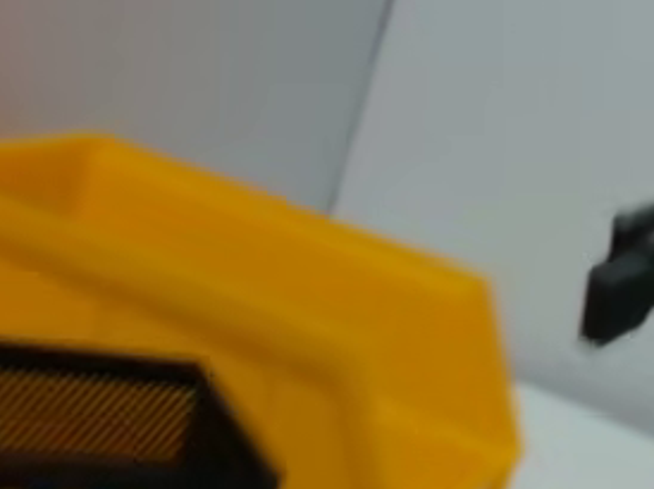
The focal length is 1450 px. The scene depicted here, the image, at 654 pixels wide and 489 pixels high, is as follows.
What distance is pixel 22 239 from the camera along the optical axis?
470 mm

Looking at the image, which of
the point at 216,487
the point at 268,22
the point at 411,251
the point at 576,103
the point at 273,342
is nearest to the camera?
the point at 216,487

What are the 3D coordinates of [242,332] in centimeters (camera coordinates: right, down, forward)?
(-2.6, 2.7, 44.5)

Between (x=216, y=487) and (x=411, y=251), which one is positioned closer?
(x=216, y=487)

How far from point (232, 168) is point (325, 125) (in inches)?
4.02

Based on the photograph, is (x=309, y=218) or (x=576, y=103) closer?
(x=309, y=218)

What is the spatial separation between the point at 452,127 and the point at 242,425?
1.731ft

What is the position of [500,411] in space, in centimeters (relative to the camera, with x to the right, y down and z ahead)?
(6.6, 6.4, 55.4)

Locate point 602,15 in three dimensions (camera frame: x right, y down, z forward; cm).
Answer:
(16.1, -13.5, 84.2)

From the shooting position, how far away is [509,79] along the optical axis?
867 mm

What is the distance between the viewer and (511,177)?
874 mm

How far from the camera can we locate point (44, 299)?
0.473m

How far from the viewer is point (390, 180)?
2.956 feet

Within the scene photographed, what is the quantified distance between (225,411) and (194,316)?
0.219ft

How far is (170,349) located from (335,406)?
0.189 ft

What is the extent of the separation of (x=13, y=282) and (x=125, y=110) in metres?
0.210

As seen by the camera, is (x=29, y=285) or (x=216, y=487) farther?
(x=29, y=285)

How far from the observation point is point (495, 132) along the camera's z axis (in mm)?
874

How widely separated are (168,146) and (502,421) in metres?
0.248

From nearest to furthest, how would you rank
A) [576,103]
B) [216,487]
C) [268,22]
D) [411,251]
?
[216,487], [411,251], [268,22], [576,103]

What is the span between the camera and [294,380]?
443mm

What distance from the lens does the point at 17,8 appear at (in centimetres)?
58.2

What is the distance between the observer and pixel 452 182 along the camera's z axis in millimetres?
887
